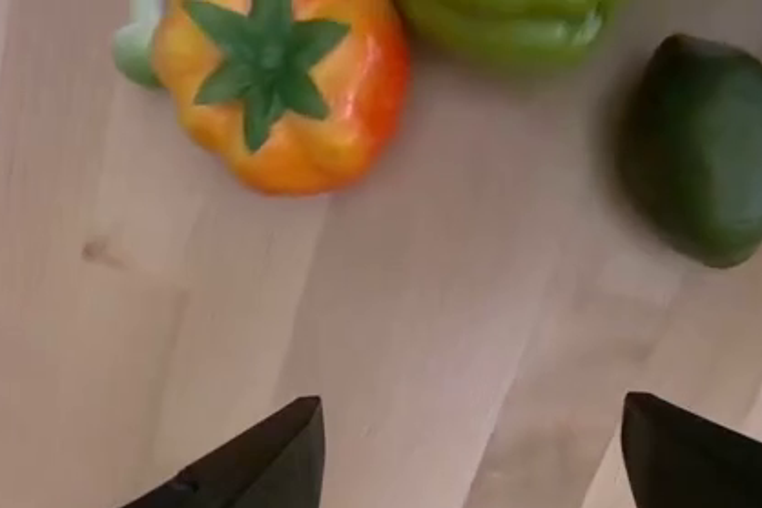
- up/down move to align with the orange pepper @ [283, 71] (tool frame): Up 0.065 m.
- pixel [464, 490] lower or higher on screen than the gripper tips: Lower.
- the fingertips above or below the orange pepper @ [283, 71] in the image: Below.
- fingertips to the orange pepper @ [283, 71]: 0.120 m.
